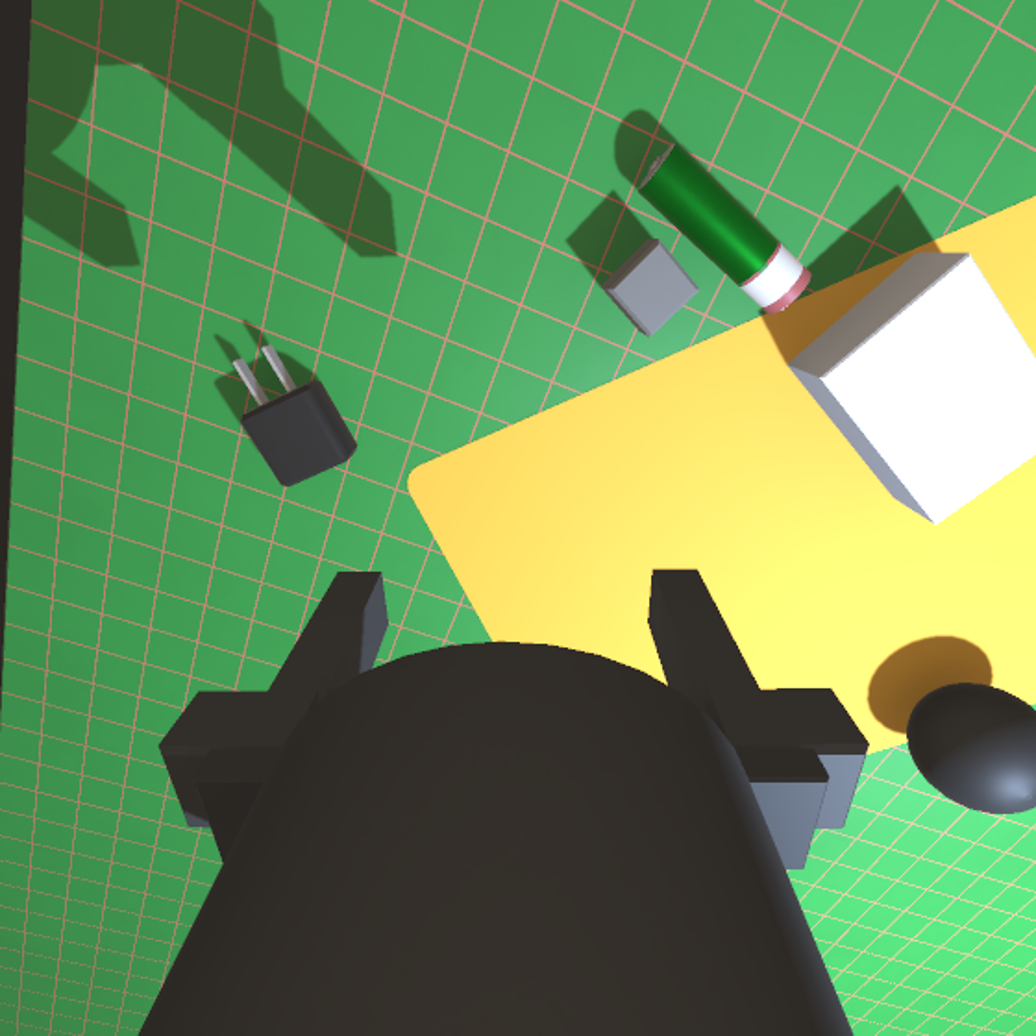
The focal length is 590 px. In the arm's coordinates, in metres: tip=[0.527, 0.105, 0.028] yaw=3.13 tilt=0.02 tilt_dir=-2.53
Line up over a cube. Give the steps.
Cube: at (650, 287)
Where the gripper would land: (516, 454)
Error right in the image ≈ 0.046 m
Error up in the image ≈ 0.065 m
Image right, in the arm's axes = (cos(yaw), sin(yaw)) = (cos(3.13), sin(3.13)) = (-1.000, 0.012)
Image up, in the arm's axes = (-sin(yaw), cos(yaw)) = (-0.012, -1.000)
Move = error right * image right + error up * image up = 0.046 * (-1.000, 0.012) + 0.065 * (-0.012, -1.000) = (-0.047, -0.064) m
New position = tip + move = (0.527, 0.105) + (-0.047, -0.064) = (0.480, 0.041) m
Distance to move = sqrt((-0.047)^2 + (-0.064)^2) = 0.079 m
Lined up to begin with (within 0.02 m)? 0.079 >= 0.02, so no
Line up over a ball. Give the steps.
Ball: at (975, 746)
Where the gripper would land: (516, 454)
Error right in the image ≈ 0.194 m
Error up in the image ≈ -0.122 m
Image right, in the arm's axes = (cos(yaw), sin(yaw)) = (cos(3.13), sin(3.13)) = (-1.000, 0.012)
Image up, in the arm's axes = (-sin(yaw), cos(yaw)) = (-0.012, -1.000)
Move = error right * image right + error up * image up = 0.194 * (-1.000, 0.012) + (-0.122) * (-0.012, -1.000) = (-0.193, 0.124) m
New position = tip + move = (0.527, 0.105) + (-0.193, 0.124) = (0.334, 0.229) m
Distance to move = sqrt((-0.193)^2 + 0.124^2) = 0.229 m
Lined up to begin with (within 0.02 m)? 0.229 >= 0.02, so no
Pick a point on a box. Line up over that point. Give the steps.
Box: at (927, 383)
Where the gripper would land: (516, 454)
Error right in the image ≈ 0.143 m
Error up in the image ≈ 0.032 m
Image right, in the arm's axes = (cos(yaw), sin(yaw)) = (cos(3.13), sin(3.13)) = (-1.000, 0.012)
Image up, in the arm's axes = (-sin(yaw), cos(yaw)) = (-0.012, -1.000)
Move = error right * image right + error up * image up = 0.143 * (-1.000, 0.012) + 0.032 * (-0.012, -1.000) = (-0.143, -0.030) m
New position = tip + move = (0.527, 0.105) + (-0.143, -0.030) = (0.384, 0.075) m
Distance to move = sqrt((-0.143)^2 + (-0.030)^2) = 0.146 m
Lined up to begin with (within 0.02 m)? 0.146 >= 0.02, so no
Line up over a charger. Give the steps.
Charger: at (295, 426)
Where the gripper would land: (516, 454)
Error right in the image ≈ -0.083 m
Error up in the image ≈ 0.018 m
Image right, in the arm's axes = (cos(yaw), sin(yaw)) = (cos(3.13), sin(3.13)) = (-1.000, 0.012)
Image up, in the arm's axes = (-sin(yaw), cos(yaw)) = (-0.012, -1.000)
Move = error right * image right + error up * image up = -0.083 * (-1.000, 0.012) + 0.018 * (-0.012, -1.000) = (0.083, -0.019) m
New position = tip + move = (0.527, 0.105) + (0.083, -0.019) = (0.610, 0.086) m
Distance to move = sqrt(0.083^2 + (-0.019)^2) = 0.085 m
Lined up to begin with (within 0.02 m)? 0.085 >= 0.02, so no
